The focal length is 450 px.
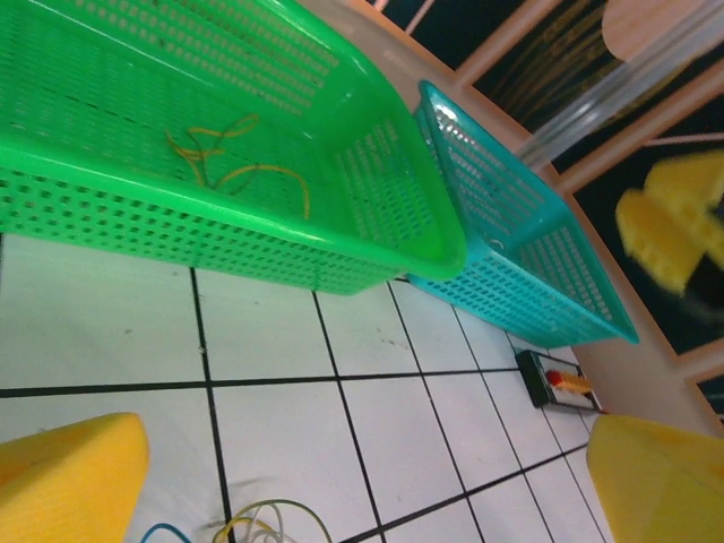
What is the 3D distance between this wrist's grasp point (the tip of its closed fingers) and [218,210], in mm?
132

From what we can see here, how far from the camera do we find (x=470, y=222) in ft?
1.22

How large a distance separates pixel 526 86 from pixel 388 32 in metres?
0.27

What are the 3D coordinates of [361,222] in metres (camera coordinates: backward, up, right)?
(-0.416, 0.048, 0.001)

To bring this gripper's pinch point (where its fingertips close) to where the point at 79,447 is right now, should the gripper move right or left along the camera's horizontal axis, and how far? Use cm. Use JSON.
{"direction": "left", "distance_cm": 4.9}

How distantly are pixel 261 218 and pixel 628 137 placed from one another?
74.4 centimetres

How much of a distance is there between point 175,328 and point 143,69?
224 millimetres

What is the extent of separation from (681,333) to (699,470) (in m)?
0.71

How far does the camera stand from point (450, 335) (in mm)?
462

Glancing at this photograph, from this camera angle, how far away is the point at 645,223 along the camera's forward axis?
10.44 inches

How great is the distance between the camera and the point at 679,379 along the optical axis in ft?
2.09

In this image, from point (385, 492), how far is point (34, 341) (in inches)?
8.77

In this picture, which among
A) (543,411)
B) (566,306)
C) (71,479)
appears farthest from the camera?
(543,411)

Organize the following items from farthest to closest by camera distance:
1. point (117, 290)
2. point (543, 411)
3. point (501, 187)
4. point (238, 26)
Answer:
point (501, 187), point (543, 411), point (238, 26), point (117, 290)

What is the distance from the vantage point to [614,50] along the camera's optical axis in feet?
2.23

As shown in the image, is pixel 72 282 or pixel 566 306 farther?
pixel 566 306

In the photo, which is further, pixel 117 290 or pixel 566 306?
pixel 566 306

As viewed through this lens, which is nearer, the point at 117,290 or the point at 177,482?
the point at 177,482

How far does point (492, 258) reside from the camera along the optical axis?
398 mm

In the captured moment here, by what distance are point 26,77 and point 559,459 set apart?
567 millimetres

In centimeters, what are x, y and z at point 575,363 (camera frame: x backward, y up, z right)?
(-66.2, -13.3, 32.0)

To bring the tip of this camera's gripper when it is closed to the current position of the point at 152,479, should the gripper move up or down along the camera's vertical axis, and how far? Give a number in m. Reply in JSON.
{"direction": "down", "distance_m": 0.062}

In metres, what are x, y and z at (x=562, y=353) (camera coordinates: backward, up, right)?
(-0.644, -0.115, 0.294)

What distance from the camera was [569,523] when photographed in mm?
426

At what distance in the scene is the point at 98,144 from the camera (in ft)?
0.93

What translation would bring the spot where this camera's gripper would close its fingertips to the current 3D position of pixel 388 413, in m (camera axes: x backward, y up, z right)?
(-0.245, -0.071, 0.020)

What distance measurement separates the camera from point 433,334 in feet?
1.45
